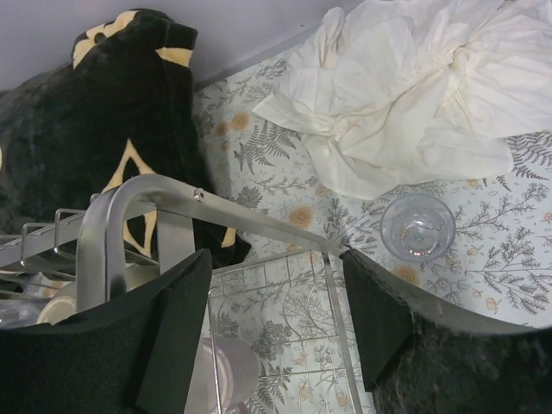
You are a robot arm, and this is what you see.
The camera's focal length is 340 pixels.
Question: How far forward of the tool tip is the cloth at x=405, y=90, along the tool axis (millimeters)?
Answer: About 338 millimeters, forward only.

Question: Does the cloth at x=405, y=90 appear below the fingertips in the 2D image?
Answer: No.

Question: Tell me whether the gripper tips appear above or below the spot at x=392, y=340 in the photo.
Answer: In the photo, the gripper tips are above the spot at x=392, y=340.

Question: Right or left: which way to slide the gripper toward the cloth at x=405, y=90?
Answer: Pretty sure it's right.

